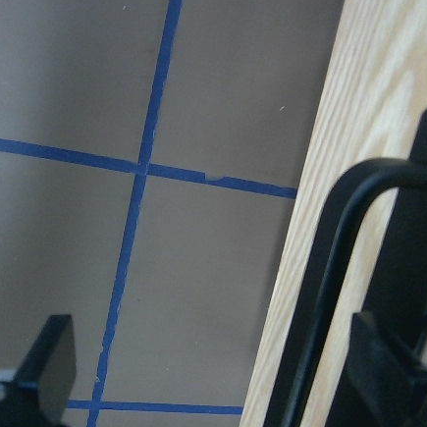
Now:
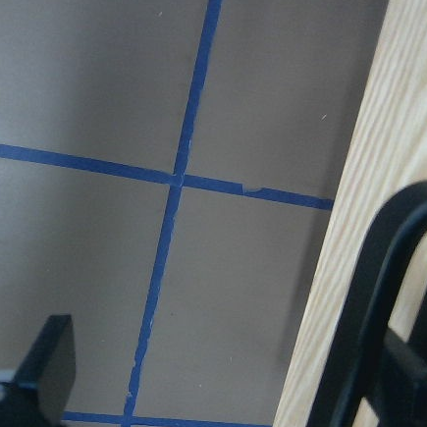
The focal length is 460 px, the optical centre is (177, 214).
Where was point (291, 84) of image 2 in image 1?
[249, 77]
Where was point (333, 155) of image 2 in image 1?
[290, 145]
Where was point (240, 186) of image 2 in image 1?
[202, 174]
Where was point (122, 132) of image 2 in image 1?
[87, 122]
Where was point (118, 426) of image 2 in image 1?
[86, 411]
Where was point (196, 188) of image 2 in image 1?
[160, 177]
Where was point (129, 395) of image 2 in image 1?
[97, 380]
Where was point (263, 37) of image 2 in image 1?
[222, 32]
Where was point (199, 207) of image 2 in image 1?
[164, 195]
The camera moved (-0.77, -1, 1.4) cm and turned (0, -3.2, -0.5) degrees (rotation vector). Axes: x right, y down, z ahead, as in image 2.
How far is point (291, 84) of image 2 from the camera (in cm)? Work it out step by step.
In image 1: (249, 77)
Lens distortion: small
Without the rotation = (249, 77) rotated by (0, 3.2, 0.5) degrees = (277, 76)
Parallax in x = 277 - 291 = -14 px
Pixels from centre = 277 - 177 = 100 px
Depth = (focal length * move right - pixels from centre * move ahead) / parallax = (460 * (-0.77) - 100 * 1.4) / (-14) = (-354.2 - 140) / (-14) = -494.2 / (-14) = 35.3 cm
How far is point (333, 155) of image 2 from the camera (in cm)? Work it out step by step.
In image 1: (290, 145)
Lens distortion: small
Without the rotation = (290, 145) rotated by (0, 3.2, 0.5) degrees = (318, 145)
Parallax in x = 318 - 333 = -15 px
Pixels from centre = 318 - 177 = 141 px
Depth = (focal length * move right - pixels from centre * move ahead) / parallax = (460 * (-0.77) - 141 * 1.4) / (-15) = (-354.2 - 197.4) / (-15) = -551.6 / (-15) = 36.8 cm
